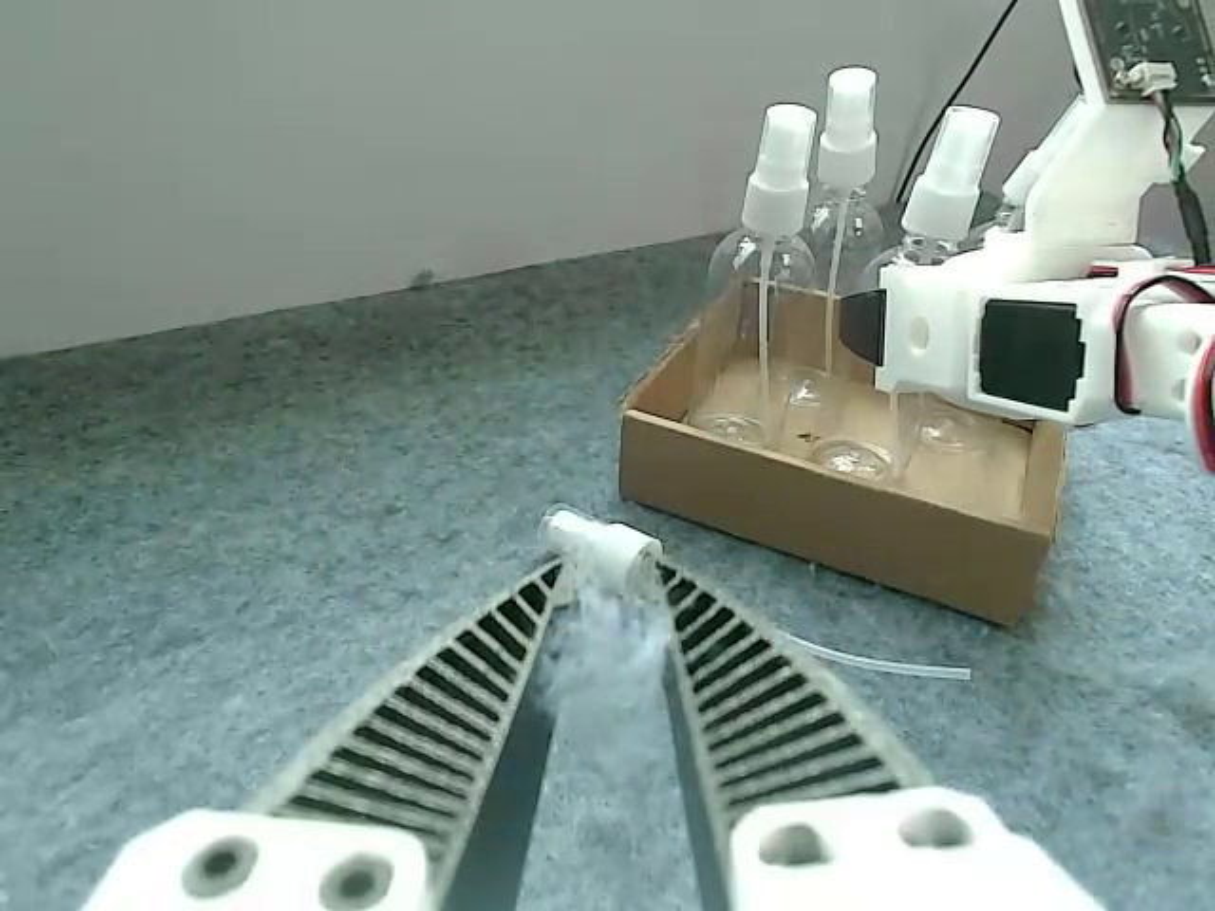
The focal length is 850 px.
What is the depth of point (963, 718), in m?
0.27
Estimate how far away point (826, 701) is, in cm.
9.7
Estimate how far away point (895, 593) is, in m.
0.31
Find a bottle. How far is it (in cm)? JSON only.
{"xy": [762, 260], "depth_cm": 32.3}
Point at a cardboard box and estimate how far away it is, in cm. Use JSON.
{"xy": [955, 532], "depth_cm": 28.6}
